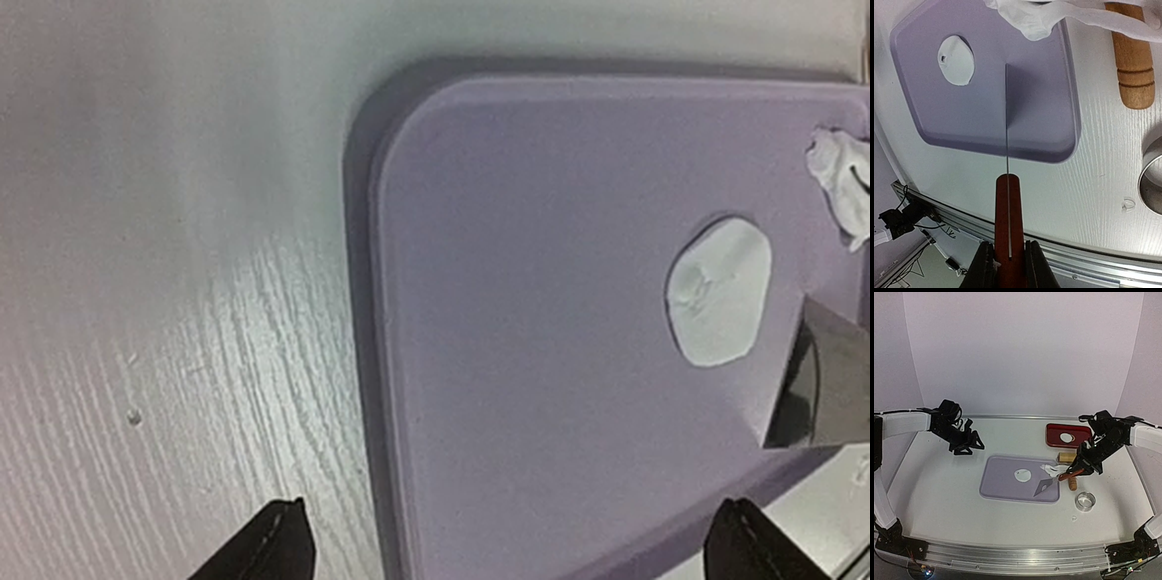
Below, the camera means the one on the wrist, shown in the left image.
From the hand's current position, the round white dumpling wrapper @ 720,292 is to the right.
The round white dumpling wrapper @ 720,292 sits twenty-eight centimetres from the camera.
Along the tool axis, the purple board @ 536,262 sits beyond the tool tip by thirteen centimetres.
